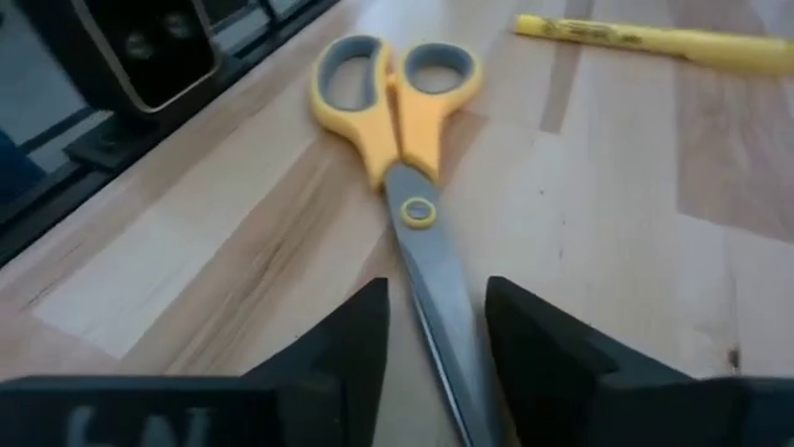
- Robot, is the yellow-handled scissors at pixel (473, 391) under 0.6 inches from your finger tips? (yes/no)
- no
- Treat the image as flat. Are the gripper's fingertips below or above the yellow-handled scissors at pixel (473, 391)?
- above
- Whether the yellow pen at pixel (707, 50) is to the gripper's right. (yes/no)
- yes
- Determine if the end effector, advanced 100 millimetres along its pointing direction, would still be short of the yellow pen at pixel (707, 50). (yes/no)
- no
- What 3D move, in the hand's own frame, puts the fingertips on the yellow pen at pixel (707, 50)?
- 4.6 inches to the right, 2.6 inches up, 3.2 inches forward
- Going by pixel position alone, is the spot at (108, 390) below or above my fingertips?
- below
